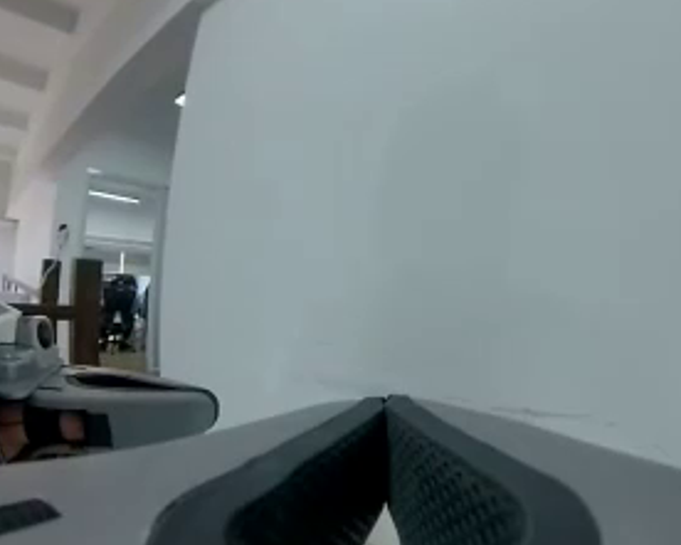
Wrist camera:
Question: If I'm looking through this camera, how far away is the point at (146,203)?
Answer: 193.9 inches.

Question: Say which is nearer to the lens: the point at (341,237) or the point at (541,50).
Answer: The point at (541,50).

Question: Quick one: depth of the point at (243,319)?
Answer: 31.5 inches.

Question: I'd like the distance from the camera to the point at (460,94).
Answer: 19.6 inches.

